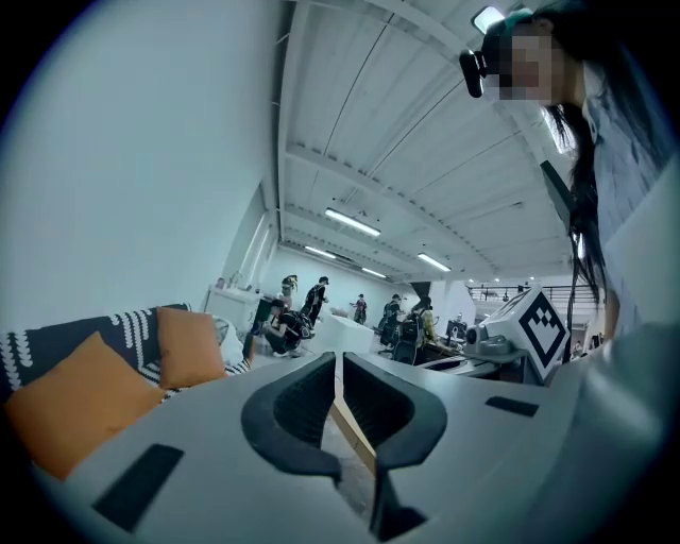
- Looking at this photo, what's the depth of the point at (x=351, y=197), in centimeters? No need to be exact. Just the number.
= 280
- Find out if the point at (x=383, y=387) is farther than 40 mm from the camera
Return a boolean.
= True
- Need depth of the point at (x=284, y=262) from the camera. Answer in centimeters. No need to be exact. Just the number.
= 473
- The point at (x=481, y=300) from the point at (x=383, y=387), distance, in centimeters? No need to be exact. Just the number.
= 654
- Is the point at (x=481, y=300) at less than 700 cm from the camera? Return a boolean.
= True
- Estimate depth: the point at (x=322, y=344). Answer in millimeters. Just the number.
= 3519
